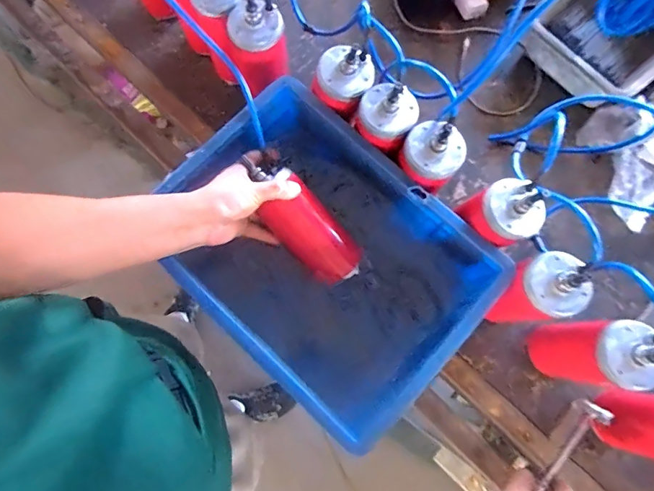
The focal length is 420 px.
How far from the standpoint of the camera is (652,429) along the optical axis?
0.500 m

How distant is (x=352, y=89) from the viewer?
0.539 m

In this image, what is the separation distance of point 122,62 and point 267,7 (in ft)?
1.031

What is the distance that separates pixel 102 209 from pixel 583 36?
805mm

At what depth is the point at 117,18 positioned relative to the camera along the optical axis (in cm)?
72.4

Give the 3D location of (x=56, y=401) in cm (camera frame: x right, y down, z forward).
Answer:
(-19.0, 10.9, 28.8)

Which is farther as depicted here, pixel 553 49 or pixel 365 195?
pixel 553 49

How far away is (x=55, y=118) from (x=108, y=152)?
0.220 m

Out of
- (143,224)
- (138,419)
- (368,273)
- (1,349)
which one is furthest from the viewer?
(368,273)

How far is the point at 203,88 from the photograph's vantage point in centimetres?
71.0

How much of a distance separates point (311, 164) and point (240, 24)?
202 millimetres

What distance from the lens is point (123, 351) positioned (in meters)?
0.393

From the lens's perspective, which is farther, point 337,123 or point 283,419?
point 283,419

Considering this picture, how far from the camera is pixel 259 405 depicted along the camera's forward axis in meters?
1.278

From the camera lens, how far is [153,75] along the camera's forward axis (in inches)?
27.70

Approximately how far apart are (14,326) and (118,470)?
0.139 m

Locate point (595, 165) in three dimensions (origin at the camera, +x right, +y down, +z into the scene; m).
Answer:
(0.451, -0.134, 0.713)

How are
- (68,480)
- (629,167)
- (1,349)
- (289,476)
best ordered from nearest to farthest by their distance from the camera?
(68,480) < (1,349) < (629,167) < (289,476)

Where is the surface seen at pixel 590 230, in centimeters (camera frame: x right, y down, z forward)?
(28.8, -1.6, 46.3)

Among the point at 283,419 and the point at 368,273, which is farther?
the point at 283,419

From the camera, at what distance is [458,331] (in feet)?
1.619

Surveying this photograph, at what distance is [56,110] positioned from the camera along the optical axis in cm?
149.9

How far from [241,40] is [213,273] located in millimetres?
317
